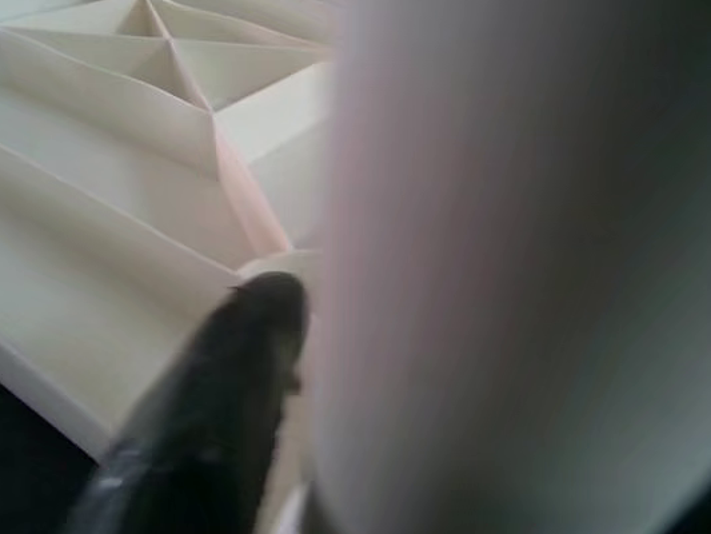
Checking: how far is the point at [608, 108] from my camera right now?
4.2 cm or so.

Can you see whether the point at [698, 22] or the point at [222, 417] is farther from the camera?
It's the point at [222, 417].

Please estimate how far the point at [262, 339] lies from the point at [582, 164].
My estimate is 4.5 cm.

